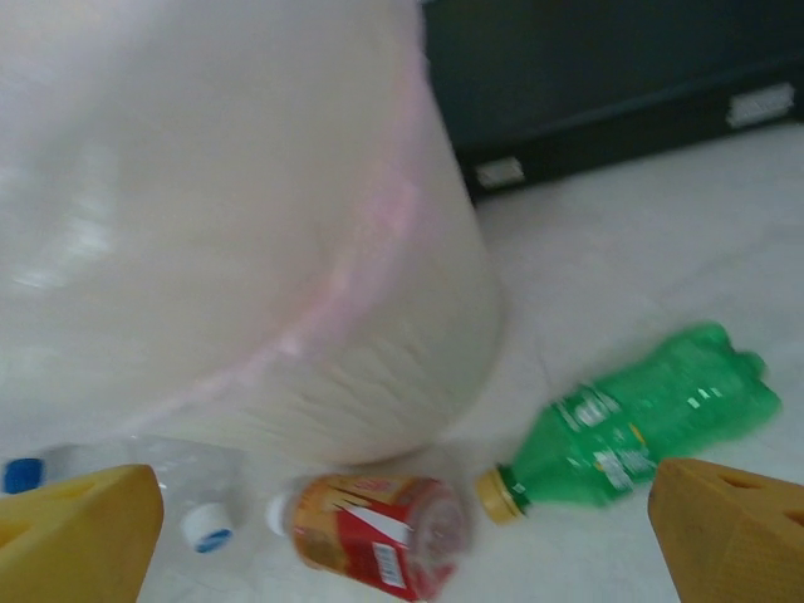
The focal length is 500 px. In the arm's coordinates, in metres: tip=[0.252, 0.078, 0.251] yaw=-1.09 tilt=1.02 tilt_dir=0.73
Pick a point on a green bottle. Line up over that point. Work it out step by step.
Green bottle: at (696, 395)
Going straight down, the gripper lands at: (558, 548)
Offset right in the image: about 0.083 m
Offset up in the image: about 0.063 m
Image right, in the arm's axes = (cos(yaw), sin(yaw)) = (cos(-1.09), sin(-1.09)) = (0.462, -0.887)
Image up, in the arm's axes = (-sin(yaw), cos(yaw)) = (0.887, 0.462)
Move = offset right * image right + offset up * image up = 0.083 * (0.462, -0.887) + 0.063 * (0.887, 0.462) = (0.094, -0.045) m
Goal = tip + move = (0.252, 0.078) + (0.094, -0.045) = (0.346, 0.033) m
Length of the move = sqrt(0.094^2 + (-0.045)^2) = 0.104 m
Lined up already (within 0.02 m)? 0.104 >= 0.02, so no
